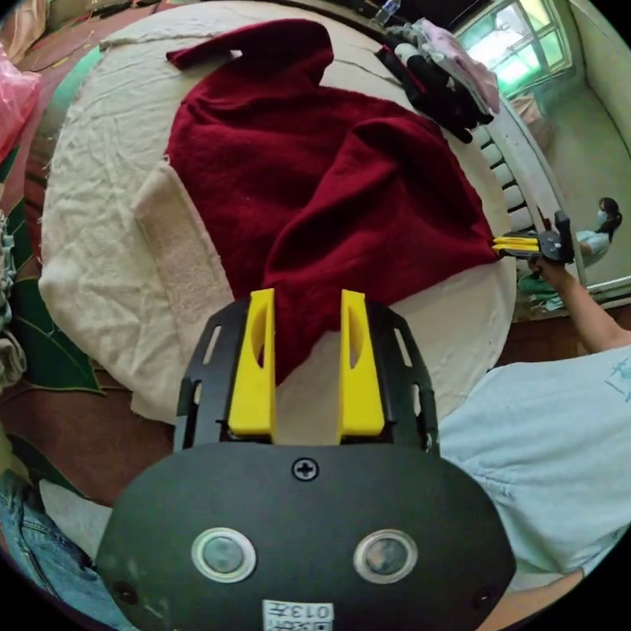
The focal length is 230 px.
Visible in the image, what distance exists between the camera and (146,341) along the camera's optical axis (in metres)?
0.18

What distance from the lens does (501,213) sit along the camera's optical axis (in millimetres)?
646

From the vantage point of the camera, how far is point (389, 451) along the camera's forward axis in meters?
0.05

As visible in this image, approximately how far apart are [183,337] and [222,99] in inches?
12.85

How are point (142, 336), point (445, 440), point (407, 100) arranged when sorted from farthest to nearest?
point (407, 100) → point (445, 440) → point (142, 336)

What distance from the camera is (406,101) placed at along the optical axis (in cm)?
45.6

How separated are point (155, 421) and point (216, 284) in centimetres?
21.8

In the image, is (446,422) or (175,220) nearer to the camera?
(175,220)

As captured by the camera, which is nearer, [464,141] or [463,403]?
[463,403]

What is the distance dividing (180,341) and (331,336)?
0.17 m

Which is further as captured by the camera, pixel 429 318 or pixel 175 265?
pixel 429 318

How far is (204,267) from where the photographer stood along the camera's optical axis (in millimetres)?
205

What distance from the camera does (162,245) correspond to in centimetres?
18.8

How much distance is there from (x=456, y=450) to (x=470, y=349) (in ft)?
0.68

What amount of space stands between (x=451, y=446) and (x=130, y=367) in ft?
1.55

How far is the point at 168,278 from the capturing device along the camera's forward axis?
0.632ft

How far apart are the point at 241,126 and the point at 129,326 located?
28.3 centimetres

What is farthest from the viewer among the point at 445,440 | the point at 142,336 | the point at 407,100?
the point at 407,100

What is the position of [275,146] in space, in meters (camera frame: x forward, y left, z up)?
(0.243, 0.052, 0.220)

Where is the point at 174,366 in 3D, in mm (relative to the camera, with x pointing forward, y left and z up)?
(190, 135, -52)

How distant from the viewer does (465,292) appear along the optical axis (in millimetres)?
416

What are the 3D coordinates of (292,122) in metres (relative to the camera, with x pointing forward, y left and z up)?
(0.263, 0.034, 0.290)

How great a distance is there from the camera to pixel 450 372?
14.66 inches
